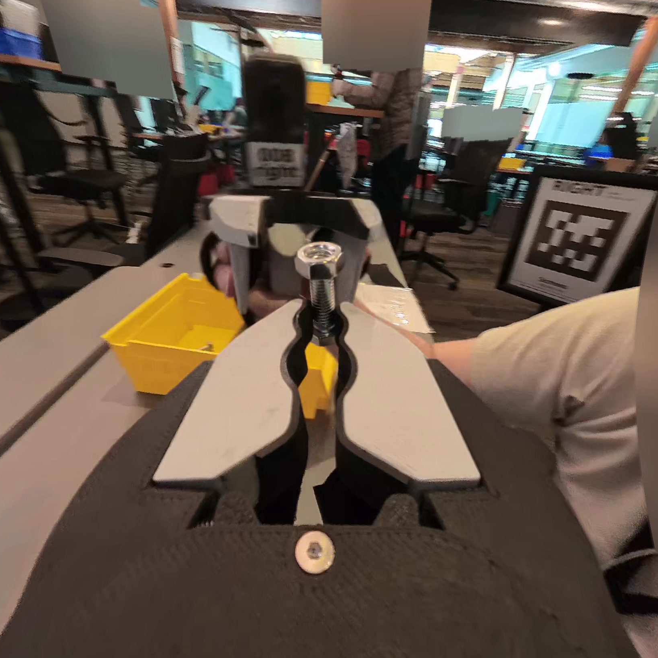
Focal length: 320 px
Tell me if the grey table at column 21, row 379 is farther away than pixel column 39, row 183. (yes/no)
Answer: No
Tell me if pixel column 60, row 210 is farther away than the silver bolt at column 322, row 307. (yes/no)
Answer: Yes
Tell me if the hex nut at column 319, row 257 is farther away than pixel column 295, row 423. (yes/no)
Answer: Yes
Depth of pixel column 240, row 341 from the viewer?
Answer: 10.2 cm
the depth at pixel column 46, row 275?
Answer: 220.7 cm
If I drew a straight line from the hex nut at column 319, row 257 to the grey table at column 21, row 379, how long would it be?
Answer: 57.7 cm
